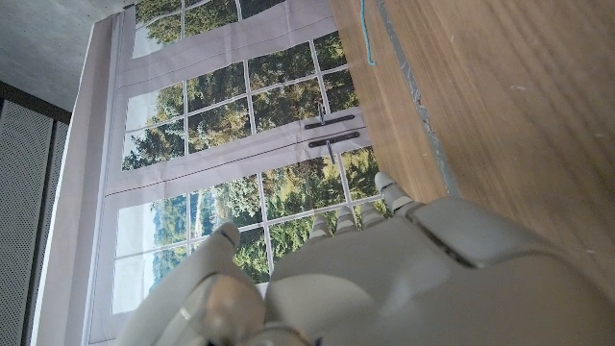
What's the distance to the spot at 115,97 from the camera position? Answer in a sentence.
The camera is 69.9 centimeters from the spot at 115,97.
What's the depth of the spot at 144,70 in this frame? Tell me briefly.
Maybe 70.8 centimeters.
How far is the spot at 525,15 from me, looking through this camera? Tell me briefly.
11.0 centimeters from the camera.
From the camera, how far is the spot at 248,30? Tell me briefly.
Depth: 66.8 centimeters.
